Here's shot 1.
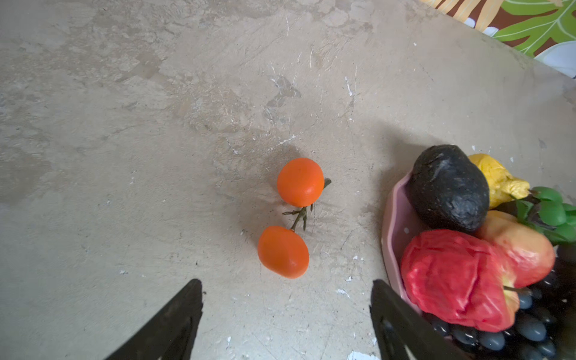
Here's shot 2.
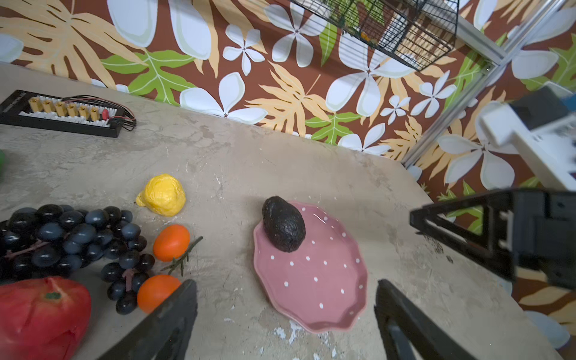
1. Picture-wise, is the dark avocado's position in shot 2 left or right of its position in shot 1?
Left
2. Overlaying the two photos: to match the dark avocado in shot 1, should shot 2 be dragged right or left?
Right
